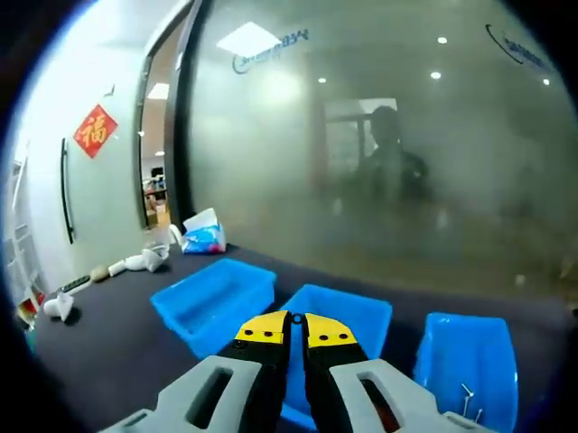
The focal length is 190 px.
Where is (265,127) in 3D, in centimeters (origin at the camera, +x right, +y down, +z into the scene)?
(-7.2, -21.2, 38.6)

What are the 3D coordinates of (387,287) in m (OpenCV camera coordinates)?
(0.166, 0.121, 0.313)

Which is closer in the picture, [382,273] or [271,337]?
[271,337]

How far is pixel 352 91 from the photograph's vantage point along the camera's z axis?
0.888 feet

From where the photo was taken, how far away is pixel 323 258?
0.397m

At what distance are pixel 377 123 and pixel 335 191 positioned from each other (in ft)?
0.482

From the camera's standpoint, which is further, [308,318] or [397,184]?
[397,184]

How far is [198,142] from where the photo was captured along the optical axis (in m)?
0.541

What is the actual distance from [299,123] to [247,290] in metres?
0.329

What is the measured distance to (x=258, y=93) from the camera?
0.370m

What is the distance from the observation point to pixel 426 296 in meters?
0.264

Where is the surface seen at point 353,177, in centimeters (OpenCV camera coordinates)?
(9.6, -7.9, 31.9)

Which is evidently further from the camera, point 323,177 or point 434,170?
point 323,177

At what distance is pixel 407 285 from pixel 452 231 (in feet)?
0.431

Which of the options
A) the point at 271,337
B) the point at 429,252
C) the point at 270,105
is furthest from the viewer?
the point at 270,105

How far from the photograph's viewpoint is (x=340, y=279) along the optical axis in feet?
1.166

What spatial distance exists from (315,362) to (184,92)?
0.838 m

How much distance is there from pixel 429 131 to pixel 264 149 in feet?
1.103

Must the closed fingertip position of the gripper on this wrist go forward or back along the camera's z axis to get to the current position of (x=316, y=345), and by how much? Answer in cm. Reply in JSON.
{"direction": "back", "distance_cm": 5.7}

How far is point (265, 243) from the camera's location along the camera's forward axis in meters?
0.478

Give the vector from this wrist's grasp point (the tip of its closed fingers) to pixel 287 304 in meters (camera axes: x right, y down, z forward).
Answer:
(-0.024, 0.044, 0.088)

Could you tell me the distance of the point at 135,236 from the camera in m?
1.121

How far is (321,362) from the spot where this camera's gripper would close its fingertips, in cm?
6.9

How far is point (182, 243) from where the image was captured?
0.477 metres

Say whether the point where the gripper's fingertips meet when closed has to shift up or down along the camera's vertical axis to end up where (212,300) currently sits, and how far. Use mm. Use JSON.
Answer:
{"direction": "down", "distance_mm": 77}

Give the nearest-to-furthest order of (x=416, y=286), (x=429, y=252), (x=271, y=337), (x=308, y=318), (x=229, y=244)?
(x=271, y=337)
(x=308, y=318)
(x=429, y=252)
(x=416, y=286)
(x=229, y=244)

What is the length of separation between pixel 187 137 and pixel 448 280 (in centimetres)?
86.1
